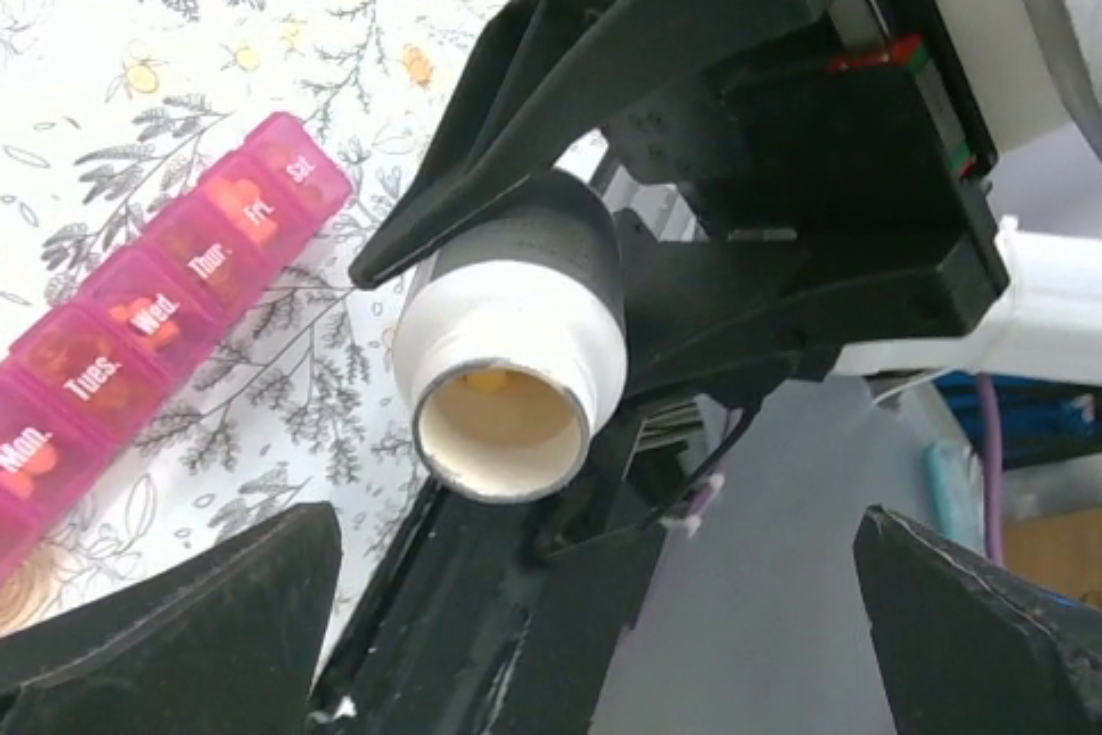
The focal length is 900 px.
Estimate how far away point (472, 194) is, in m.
0.19
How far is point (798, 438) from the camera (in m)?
0.62
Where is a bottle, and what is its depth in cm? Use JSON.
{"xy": [499, 378], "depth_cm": 18.2}
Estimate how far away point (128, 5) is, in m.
0.32
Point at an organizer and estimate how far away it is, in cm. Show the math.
Pixel: (112, 353)
Edge pixels: (47, 314), (155, 410)
Size in pixels = √((155 − 47)² + (410 − 314)²) = 144 px
True size ≈ 4.0 cm
Depth = focal length × true size / size in pixels = 900 × 4.0 / 144 = 25.0 cm
